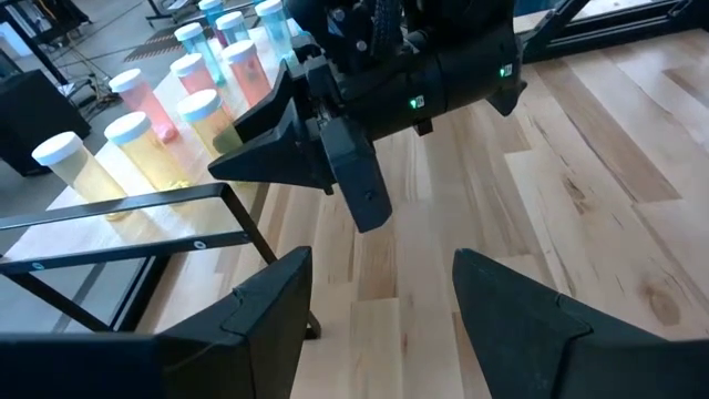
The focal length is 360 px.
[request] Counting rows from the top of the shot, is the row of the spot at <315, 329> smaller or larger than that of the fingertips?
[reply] larger
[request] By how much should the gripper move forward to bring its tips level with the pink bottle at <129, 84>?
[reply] ~205 mm
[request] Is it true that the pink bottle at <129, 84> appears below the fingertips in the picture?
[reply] nope
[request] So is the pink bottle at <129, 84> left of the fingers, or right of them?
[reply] left
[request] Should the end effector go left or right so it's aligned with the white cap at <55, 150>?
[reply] left
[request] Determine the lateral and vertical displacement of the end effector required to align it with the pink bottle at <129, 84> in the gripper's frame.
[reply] left 195 mm, then up 47 mm
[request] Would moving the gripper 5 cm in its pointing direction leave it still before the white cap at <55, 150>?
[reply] yep
